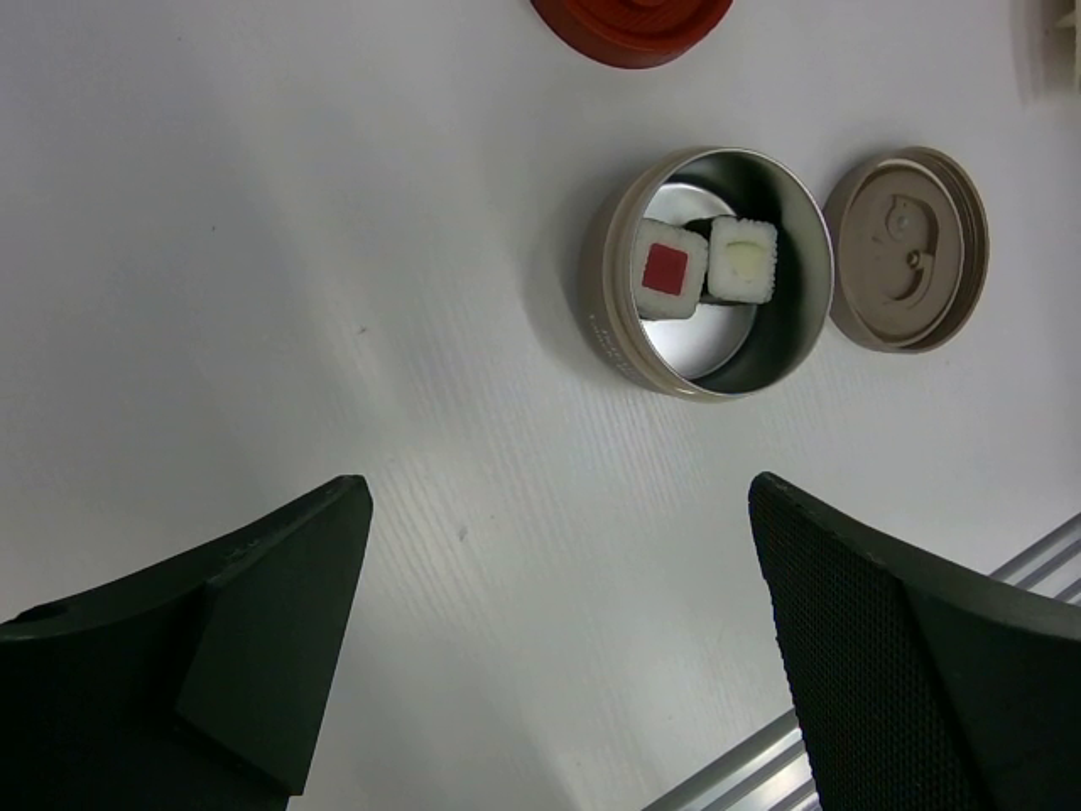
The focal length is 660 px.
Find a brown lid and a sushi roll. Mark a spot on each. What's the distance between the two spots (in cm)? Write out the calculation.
Brown lid: at (906, 218), depth ≈ 38.4 cm
Sushi roll: at (669, 262), depth ≈ 30.2 cm
Difference in the image plane ≈ 16.1 cm
Depth difference = 38.4 - 30.2 = 8.2 cm
Total distance = √(difference in the image plane² + depth difference²) = √(16.1² + 8.2²) = 18.1 cm
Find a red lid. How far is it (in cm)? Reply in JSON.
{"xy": [617, 32], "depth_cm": 29.8}
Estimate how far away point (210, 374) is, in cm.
26.7
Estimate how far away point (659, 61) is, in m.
0.318
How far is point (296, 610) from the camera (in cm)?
11.0
